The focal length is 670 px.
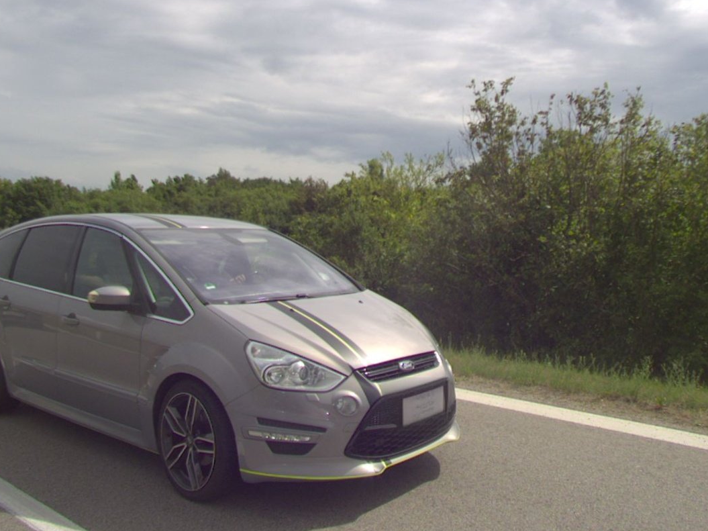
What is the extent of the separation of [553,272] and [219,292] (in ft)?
24.5

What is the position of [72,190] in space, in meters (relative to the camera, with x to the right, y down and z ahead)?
(-31.00, -8.11, 73.67)

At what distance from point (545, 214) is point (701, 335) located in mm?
3325

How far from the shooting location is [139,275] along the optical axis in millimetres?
6284

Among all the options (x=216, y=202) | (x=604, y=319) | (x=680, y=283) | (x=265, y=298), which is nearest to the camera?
(x=265, y=298)

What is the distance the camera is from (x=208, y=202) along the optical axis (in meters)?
71.3

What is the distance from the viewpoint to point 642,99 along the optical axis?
10.9 meters

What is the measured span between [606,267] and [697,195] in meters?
2.45

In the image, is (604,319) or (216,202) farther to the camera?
(216,202)

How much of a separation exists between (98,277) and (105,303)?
0.32m

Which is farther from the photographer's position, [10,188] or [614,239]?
[10,188]

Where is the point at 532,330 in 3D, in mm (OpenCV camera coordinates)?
(3039, 1063, 11451)

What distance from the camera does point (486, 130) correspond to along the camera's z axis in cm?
1268

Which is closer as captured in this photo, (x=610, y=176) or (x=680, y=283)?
(x=680, y=283)

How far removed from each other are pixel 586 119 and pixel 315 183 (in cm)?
6031

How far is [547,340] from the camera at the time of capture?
38.9 ft

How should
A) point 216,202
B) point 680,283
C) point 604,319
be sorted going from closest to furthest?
point 680,283
point 604,319
point 216,202

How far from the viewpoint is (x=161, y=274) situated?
6.40 meters

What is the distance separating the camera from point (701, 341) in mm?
10225

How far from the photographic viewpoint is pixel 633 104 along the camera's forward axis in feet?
35.9

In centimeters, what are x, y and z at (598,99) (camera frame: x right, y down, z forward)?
(435, -288, 1172)

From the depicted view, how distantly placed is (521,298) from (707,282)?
2.93 metres

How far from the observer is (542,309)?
11.5m
